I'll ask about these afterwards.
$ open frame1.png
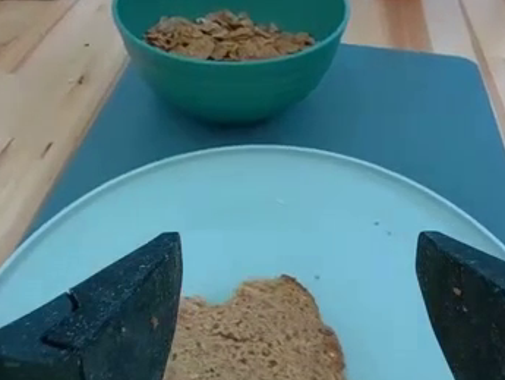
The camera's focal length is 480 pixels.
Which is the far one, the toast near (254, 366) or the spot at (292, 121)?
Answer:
The spot at (292, 121)
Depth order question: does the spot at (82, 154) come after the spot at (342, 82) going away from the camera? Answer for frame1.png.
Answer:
No
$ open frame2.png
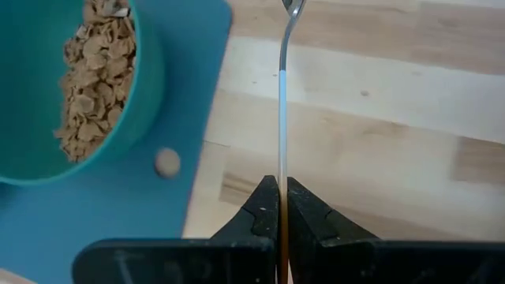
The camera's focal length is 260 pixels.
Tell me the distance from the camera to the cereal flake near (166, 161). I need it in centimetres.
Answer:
21.4 cm
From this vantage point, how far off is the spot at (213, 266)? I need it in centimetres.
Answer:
3.5 cm
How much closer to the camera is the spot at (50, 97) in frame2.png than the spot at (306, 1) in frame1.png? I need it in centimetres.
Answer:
13.0 cm
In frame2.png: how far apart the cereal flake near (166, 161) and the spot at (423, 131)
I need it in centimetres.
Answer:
19.4 cm
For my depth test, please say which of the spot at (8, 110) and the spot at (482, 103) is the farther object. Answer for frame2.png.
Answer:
The spot at (8, 110)
